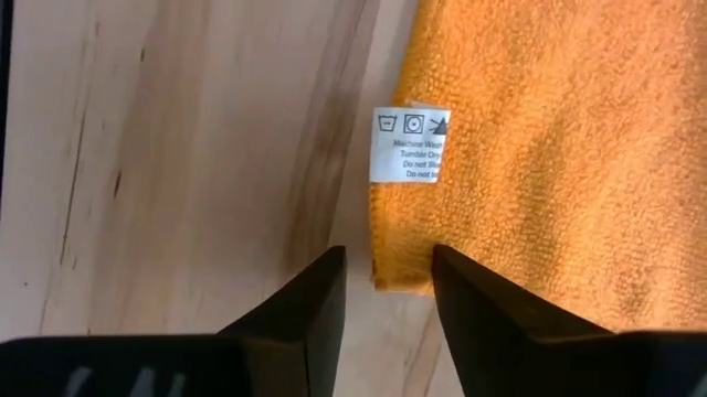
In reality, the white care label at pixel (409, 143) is 2 cm wide.
